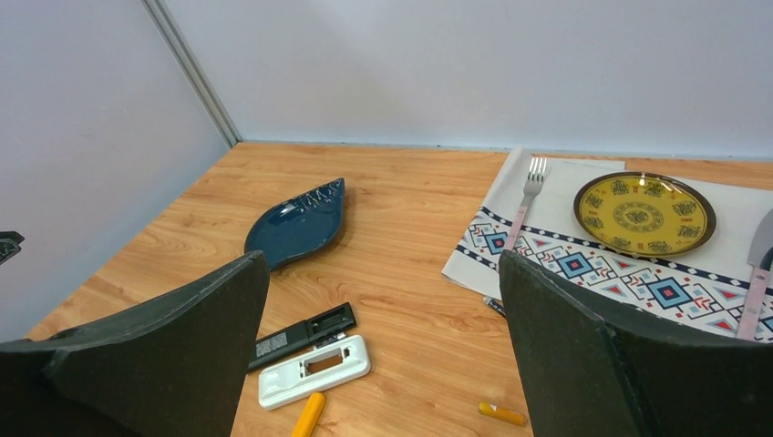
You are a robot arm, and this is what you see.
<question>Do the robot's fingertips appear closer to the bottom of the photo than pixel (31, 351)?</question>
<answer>nope</answer>
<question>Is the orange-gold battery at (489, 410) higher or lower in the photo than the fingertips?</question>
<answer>lower</answer>
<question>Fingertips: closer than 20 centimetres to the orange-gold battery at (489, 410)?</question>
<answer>nope</answer>
